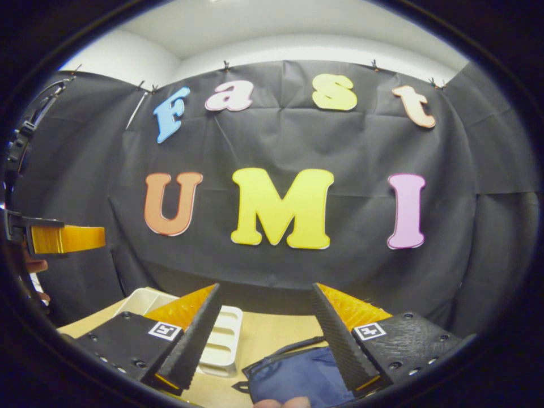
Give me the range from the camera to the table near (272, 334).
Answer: about 52.2 cm
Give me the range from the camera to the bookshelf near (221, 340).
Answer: about 32.5 cm
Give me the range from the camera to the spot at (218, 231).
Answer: about 70.2 cm
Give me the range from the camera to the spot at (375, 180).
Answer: about 62.4 cm
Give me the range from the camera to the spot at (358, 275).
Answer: about 59.9 cm
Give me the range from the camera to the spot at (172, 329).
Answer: about 5.6 cm
